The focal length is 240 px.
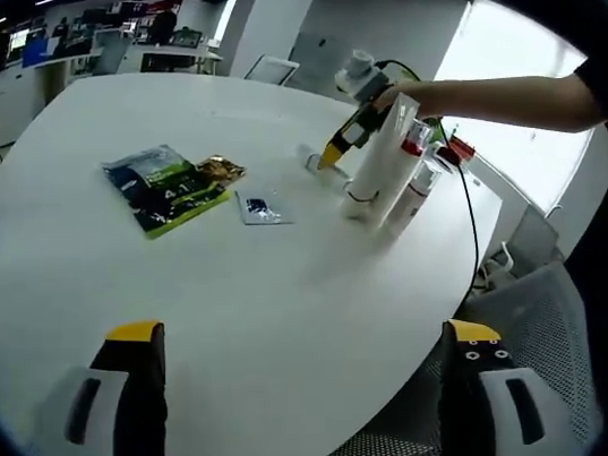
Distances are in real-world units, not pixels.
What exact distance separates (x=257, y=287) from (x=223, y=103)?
0.573 m

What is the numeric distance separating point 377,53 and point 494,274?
2686mm

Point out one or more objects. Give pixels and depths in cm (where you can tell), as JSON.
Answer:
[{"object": "mesh chair", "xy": [525, 309]}, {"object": "red-capped bottle", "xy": [421, 186], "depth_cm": 29.4}, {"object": "dark label", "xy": [263, 209], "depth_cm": 29.2}]

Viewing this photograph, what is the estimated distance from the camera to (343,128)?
347 millimetres

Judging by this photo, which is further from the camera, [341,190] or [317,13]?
[317,13]

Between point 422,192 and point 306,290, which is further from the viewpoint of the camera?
point 422,192

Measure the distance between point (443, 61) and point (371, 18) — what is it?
115.9 centimetres

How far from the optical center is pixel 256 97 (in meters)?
0.731

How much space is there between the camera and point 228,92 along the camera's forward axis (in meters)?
0.689

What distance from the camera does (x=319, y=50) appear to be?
9.131 ft

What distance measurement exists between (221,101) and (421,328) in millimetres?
699

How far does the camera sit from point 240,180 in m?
0.322

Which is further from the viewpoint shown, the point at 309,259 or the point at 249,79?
the point at 249,79

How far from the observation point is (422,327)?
0.767ft

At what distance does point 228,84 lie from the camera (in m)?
0.800

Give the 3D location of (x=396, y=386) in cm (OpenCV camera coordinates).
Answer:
(8.4, 14.5, 17.1)

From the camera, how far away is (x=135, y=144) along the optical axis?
0.297 m

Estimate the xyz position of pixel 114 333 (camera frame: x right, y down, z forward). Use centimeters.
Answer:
(-8.3, 4.8, 7.3)
